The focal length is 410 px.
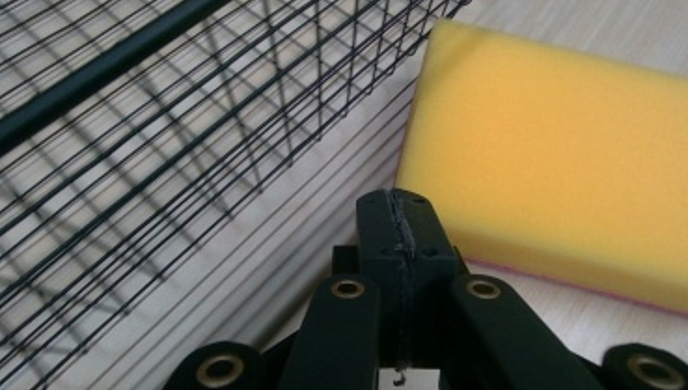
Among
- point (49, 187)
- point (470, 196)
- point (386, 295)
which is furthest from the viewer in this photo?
point (49, 187)

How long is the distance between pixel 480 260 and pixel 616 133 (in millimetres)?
56

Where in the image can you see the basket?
(144, 112)

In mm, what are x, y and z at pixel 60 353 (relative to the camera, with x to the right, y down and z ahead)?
(-80, 45, 115)

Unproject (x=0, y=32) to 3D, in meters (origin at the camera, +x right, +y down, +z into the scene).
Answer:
(-0.131, -0.062, 0.156)

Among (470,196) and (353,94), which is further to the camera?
(353,94)

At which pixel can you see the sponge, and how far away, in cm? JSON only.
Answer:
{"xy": [584, 187], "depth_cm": 11.3}

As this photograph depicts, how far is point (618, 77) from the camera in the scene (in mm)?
126

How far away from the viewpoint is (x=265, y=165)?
0.458 feet

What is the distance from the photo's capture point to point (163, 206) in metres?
0.132

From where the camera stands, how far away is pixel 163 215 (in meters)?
0.131

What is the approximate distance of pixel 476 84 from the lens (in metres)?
0.125

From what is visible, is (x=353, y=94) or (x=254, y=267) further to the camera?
(x=353, y=94)

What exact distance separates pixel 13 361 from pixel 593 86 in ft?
0.622

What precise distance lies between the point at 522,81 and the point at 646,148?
0.041 meters

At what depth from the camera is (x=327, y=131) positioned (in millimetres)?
146

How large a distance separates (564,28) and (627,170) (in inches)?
3.37

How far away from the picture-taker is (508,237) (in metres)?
0.110

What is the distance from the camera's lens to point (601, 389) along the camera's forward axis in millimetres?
48
